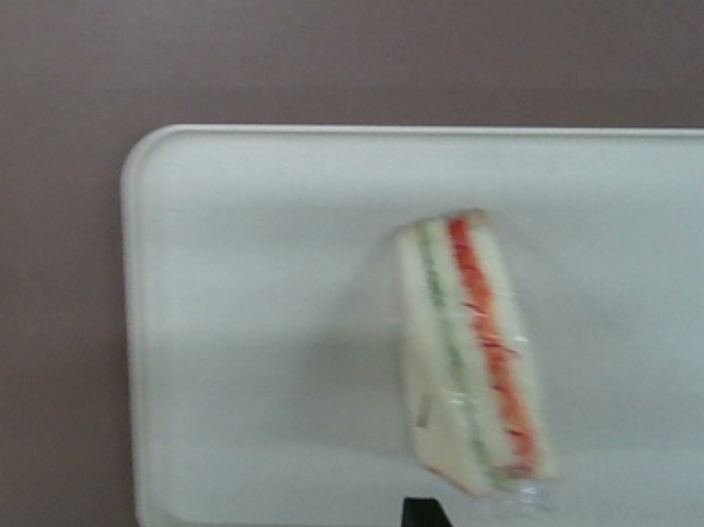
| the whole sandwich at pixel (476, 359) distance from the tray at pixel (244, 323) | 13.5 cm |
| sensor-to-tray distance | 41.9 cm |
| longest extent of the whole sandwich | 14.5 cm |
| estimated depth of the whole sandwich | 34.2 cm |
